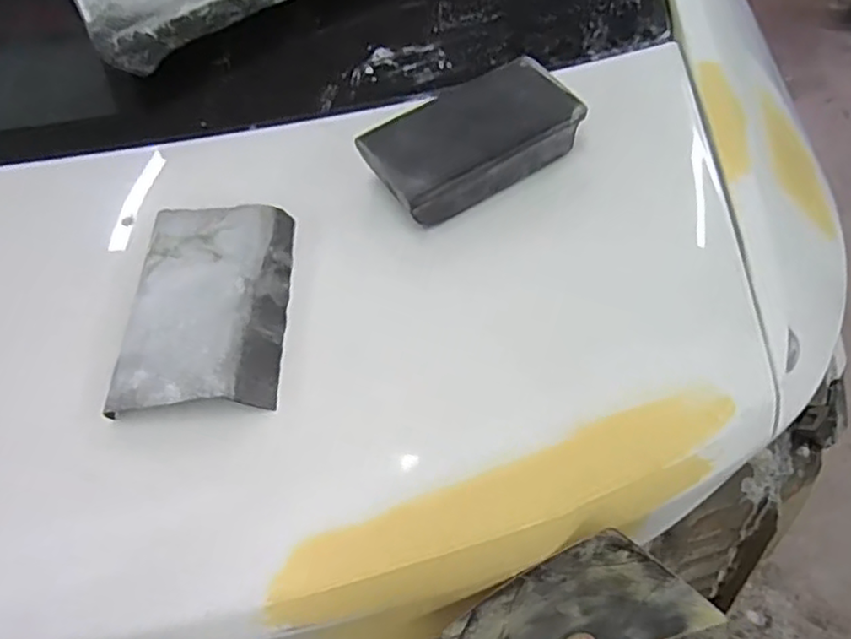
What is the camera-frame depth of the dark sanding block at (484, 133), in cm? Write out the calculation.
Edges: (386, 188), (570, 90)
Physical span across the line of sight ~ 13.7 cm
Span in pixels = sqrt((570 - 386)**2 + (188 - 90)**2) = 208 px
Focal length ~ 670 px
Distance = focal length * physical span / span in pixels = 670 * 13.7 / 208 = 44.1 cm
